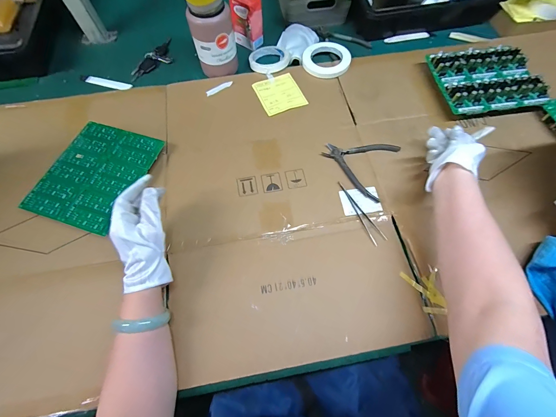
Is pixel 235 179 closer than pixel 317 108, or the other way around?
pixel 235 179

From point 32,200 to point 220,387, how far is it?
0.448 meters

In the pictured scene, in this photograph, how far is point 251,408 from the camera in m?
0.469

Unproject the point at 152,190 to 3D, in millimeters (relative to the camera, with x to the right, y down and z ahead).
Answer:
(-182, -26, 388)

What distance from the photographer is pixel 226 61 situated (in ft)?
1.986

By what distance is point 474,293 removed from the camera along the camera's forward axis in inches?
12.11

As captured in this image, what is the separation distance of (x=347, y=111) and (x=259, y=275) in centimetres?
39.7

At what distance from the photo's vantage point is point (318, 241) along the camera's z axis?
1.515 feet

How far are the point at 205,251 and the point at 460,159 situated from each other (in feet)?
1.402

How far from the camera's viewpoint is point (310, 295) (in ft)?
1.390

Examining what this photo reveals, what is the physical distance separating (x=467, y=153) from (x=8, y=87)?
967 mm

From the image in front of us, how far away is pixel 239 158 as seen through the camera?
0.531 metres

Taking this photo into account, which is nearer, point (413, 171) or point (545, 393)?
point (545, 393)

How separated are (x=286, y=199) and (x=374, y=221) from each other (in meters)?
0.162

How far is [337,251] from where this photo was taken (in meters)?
0.455

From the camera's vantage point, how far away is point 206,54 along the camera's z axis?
1.936 ft

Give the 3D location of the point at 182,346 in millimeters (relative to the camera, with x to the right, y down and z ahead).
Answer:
(-138, 200, 385)

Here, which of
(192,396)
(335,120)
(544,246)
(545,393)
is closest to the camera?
(545,393)

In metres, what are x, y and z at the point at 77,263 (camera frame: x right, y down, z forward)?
(-0.346, 0.094, 0.459)

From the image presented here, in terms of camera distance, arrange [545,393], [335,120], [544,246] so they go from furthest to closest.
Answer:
[335,120]
[544,246]
[545,393]

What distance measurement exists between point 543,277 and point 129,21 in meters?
1.109

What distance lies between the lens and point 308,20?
68.4 cm
